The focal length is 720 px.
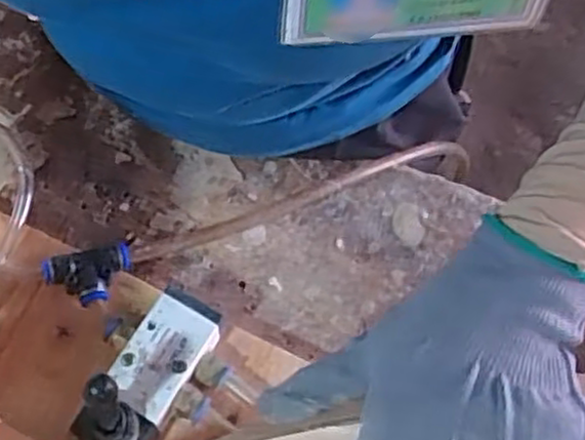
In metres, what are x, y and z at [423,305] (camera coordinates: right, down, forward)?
(0.055, 0.036, 0.322)

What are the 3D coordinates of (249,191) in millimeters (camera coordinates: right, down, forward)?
(-32, -21, 528)

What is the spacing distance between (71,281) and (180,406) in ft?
0.339

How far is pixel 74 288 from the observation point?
443mm

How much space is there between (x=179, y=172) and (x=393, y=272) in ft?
0.556

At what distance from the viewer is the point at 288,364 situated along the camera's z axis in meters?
0.450

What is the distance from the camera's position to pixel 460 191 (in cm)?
54.5

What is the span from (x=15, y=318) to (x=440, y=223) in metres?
0.298

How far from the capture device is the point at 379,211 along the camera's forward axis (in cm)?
53.3

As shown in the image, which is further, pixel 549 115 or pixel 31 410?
pixel 549 115

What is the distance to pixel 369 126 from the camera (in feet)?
1.724

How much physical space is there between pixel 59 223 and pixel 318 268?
186mm

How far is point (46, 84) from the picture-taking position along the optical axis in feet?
1.826

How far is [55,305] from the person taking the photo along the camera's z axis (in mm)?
457

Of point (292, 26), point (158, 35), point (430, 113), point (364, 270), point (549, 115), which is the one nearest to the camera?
point (292, 26)

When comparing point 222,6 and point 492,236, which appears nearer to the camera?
point 222,6

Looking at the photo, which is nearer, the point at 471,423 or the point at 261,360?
the point at 471,423

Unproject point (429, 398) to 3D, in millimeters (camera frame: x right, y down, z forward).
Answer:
(53, 70, 300)

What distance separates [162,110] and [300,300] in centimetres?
15.6

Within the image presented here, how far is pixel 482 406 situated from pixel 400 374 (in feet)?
0.108

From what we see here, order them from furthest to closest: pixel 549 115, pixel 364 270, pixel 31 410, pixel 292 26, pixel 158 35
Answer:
pixel 549 115, pixel 364 270, pixel 31 410, pixel 158 35, pixel 292 26

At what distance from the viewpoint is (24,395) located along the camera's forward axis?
43.0cm

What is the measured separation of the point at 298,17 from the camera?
0.266 meters
